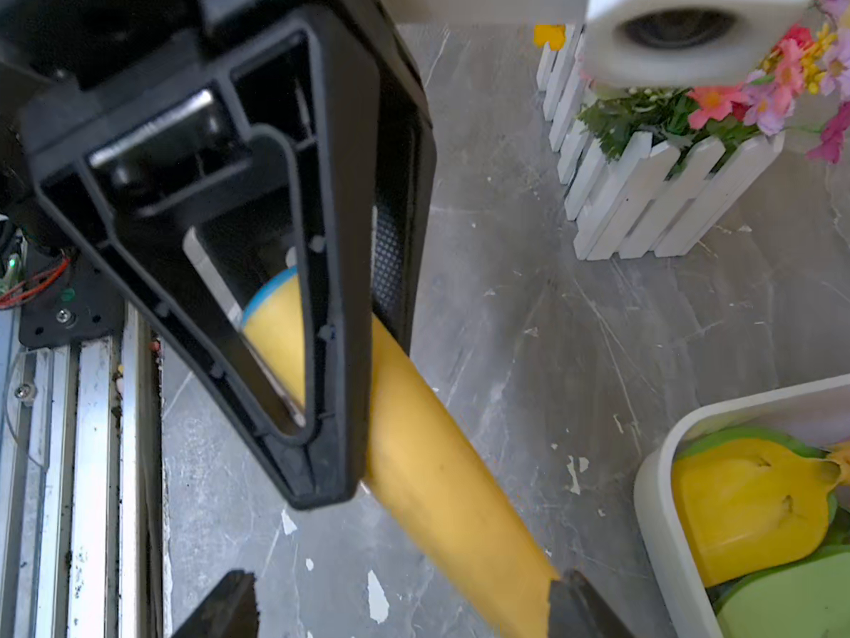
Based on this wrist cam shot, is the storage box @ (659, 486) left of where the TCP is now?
no
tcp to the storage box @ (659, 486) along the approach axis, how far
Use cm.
Roughly 14.0cm ahead of the tips.
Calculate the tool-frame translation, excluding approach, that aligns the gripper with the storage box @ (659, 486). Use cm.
You'd move 14.6cm right and 10.7cm down.
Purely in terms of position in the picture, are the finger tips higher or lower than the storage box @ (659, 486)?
The finger tips are lower in the picture.
